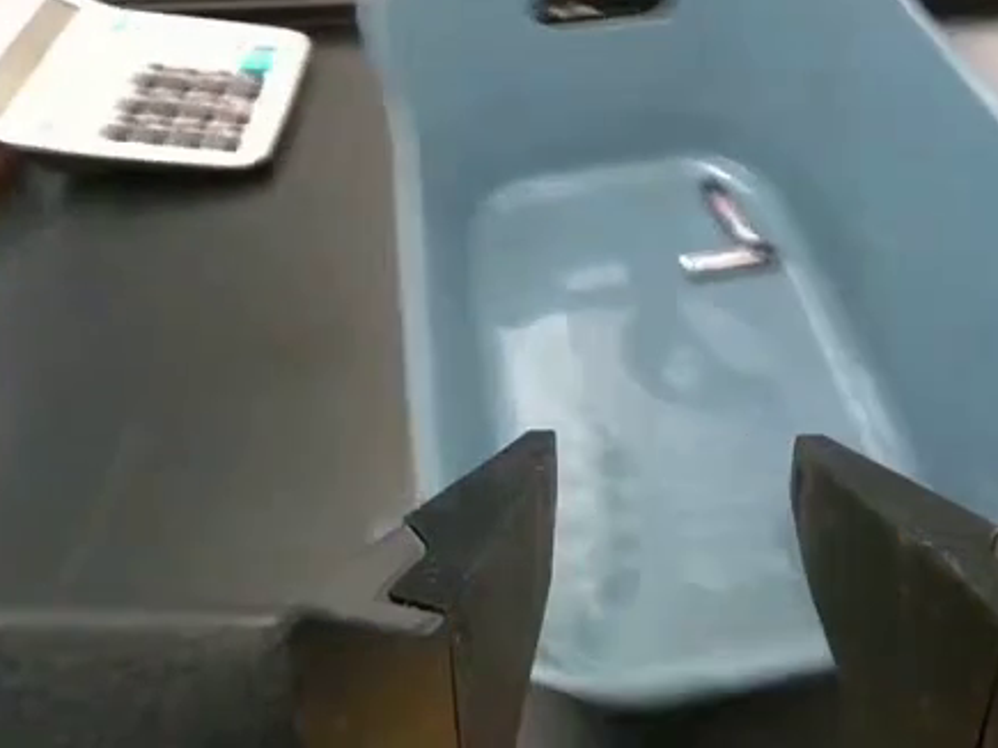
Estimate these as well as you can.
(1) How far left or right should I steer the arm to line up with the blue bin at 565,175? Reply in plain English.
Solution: It's 1.3 inches left.
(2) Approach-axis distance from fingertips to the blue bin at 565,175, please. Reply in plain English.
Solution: Still 11.2 inches.
